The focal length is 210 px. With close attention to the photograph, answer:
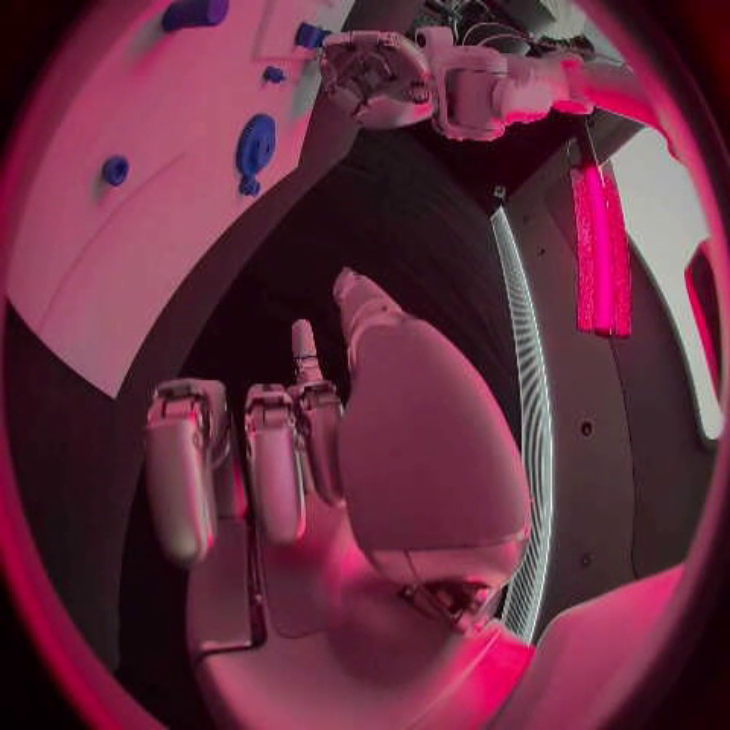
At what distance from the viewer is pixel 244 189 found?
0.19m

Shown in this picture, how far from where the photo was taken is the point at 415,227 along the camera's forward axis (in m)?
1.12

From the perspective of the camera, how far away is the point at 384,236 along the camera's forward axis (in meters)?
0.96

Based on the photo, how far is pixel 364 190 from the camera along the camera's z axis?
1.01 m

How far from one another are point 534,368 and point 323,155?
4.953 feet

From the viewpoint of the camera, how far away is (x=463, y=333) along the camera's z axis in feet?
3.36

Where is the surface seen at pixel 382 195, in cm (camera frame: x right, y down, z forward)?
(13.9, -81.8, 107.8)

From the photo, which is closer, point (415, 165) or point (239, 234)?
point (239, 234)

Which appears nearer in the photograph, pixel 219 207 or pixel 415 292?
pixel 219 207

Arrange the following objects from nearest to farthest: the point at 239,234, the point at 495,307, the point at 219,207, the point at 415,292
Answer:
the point at 219,207 → the point at 239,234 → the point at 415,292 → the point at 495,307

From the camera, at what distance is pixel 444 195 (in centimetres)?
151.5

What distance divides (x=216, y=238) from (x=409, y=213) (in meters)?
1.24

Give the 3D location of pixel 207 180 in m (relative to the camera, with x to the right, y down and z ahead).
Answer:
(-0.144, -0.141, 0.133)

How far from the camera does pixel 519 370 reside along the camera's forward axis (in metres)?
1.19

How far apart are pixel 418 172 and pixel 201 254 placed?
189.9cm

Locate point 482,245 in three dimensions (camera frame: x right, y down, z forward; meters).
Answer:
(1.122, -0.867, 1.552)

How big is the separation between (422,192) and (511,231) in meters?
1.14

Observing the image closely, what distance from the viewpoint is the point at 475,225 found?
5.327 ft

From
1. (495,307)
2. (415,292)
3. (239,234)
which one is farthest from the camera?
(495,307)

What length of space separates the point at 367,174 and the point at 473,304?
947 mm

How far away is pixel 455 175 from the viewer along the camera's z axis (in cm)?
191.6

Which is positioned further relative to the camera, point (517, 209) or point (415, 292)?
point (517, 209)

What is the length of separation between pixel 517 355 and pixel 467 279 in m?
0.59
